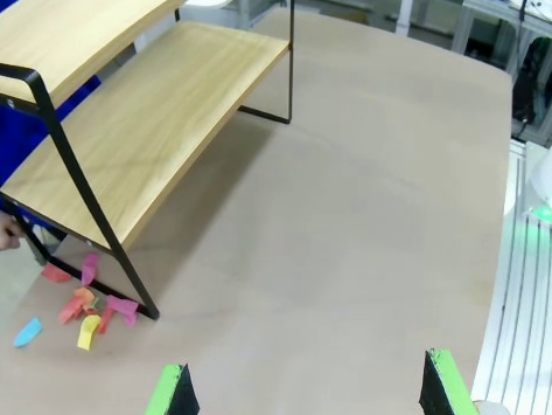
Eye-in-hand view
camera to the spot at <83, 366> longer than camera to the spot at <381, 225>? Answer yes or no.
Answer: no
Is the coloured scraps located at <79, 305> in excess of 0.4 metres from the lens? Answer yes or no.
Answer: yes
What is the distance between the camera and the shelf located at <135, 106>? Round it. Tell me briefly.
Answer: It's roughly 0.52 metres from the lens.
Distance of the spot at <409, 55> from the lens? Round it. Tell me briefly.
Answer: Roughly 0.89 metres.
Could you work out the distance between the shelf located at <135, 106> and the coloured scraps located at <79, 305>? Round it. Tell me briefly.
Answer: I'd say 0.27 metres.
The spot at <306, 308> — depth? Round it. Tell me briefly.
Answer: I'd say 0.52 metres.
Under 4 metres from the camera, the spot at <531, 77>? Answer yes or no.
Answer: yes
